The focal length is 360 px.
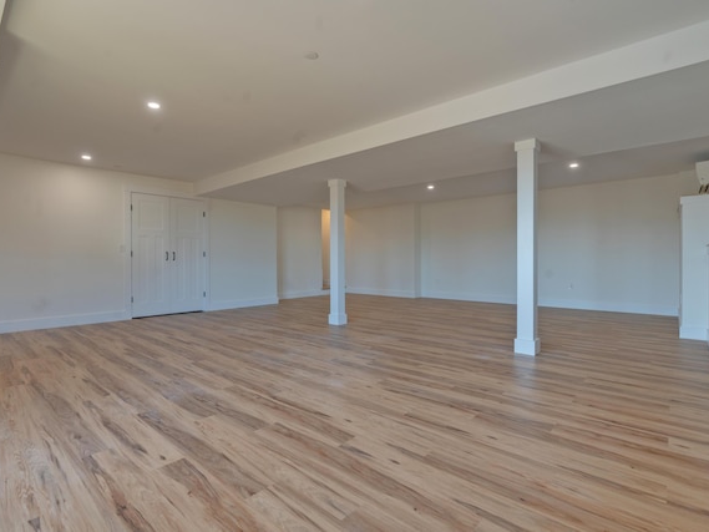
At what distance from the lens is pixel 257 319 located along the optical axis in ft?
20.0

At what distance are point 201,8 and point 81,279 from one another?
5165 mm

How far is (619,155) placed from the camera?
5.01 m

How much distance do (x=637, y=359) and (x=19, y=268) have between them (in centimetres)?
780

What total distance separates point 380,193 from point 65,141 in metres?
5.45

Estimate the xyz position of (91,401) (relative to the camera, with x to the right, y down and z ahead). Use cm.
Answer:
(-189, 98, 252)

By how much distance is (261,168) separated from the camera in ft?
18.1

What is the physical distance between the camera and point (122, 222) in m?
5.99

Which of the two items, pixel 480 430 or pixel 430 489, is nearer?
pixel 430 489

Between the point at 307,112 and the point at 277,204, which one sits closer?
the point at 307,112

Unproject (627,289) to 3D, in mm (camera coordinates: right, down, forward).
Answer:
(4975, 432, 6763)

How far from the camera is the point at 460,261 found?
8.79 meters

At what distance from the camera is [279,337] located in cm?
473

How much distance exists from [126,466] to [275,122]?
3396 millimetres

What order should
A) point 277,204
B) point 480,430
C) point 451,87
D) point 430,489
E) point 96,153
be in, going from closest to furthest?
1. point 430,489
2. point 480,430
3. point 451,87
4. point 96,153
5. point 277,204

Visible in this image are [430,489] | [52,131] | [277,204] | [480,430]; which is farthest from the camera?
[277,204]

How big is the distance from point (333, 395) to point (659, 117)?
373 cm

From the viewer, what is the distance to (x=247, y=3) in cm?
212

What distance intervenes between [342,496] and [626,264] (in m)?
7.33

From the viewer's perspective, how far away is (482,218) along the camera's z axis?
8.40m

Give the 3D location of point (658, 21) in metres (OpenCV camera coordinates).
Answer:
(1.92, -1.54, 2.35)

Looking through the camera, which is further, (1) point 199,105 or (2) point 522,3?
(1) point 199,105

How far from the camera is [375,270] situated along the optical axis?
33.2 ft
